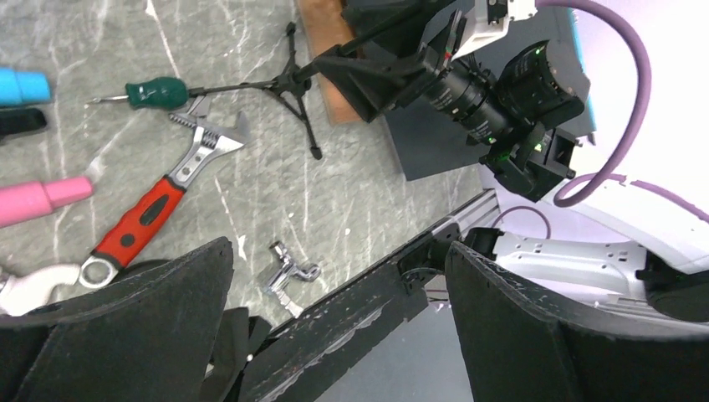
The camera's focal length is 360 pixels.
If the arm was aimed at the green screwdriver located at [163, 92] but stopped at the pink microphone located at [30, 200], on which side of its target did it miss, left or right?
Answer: left
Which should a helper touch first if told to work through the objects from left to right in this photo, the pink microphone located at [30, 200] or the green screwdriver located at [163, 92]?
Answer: the pink microphone
